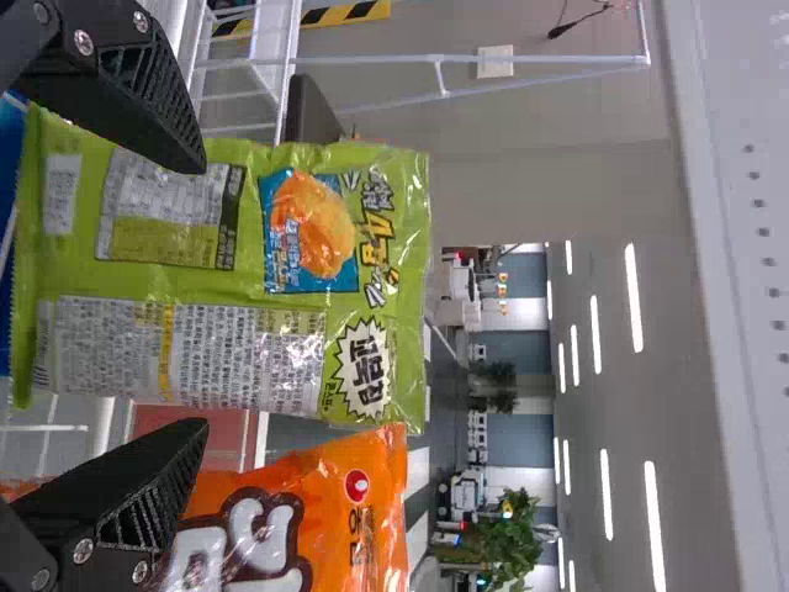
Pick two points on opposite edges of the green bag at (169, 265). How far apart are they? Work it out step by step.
Real size ≈ 21.0 cm
Edge pixels: (17, 255), (423, 282)
Apparent size = sqrt((423 - 17)^2 + (282 - 255)^2) = 407 px
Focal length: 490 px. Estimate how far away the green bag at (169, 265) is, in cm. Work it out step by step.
Distance from the camera = focal length * real size / apparent size = 490 * 21.0 / 407 = 25.3 cm
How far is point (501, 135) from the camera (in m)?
1.53
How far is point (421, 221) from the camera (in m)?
0.28
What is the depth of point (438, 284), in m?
6.48
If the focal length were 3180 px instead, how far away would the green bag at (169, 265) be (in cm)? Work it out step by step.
Distance from the camera = focal length * real size / apparent size = 3180 * 21.0 / 407 = 164.1 cm
